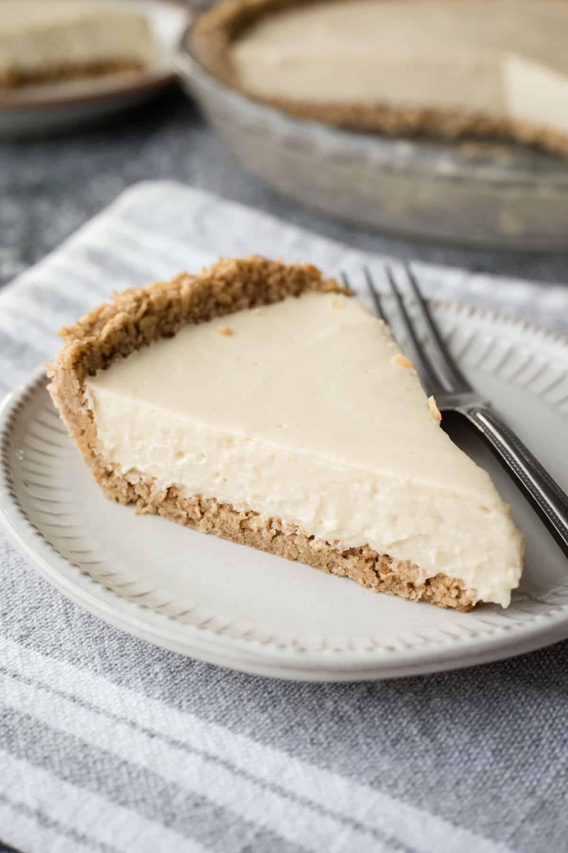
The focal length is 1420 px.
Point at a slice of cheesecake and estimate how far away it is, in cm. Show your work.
Location: (283, 431)
Edge pixels: (78, 322), (521, 560)
Apparent size = √((521 - 78)² + (560 - 322)²) = 503 px
True size ≈ 11.5 cm
Distance from the camera = focal length × true size / apparent size = 1420 × 11.5 / 503 = 32.5 cm
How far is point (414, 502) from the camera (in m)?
0.30
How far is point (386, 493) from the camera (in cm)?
30.5
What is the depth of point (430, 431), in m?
0.32
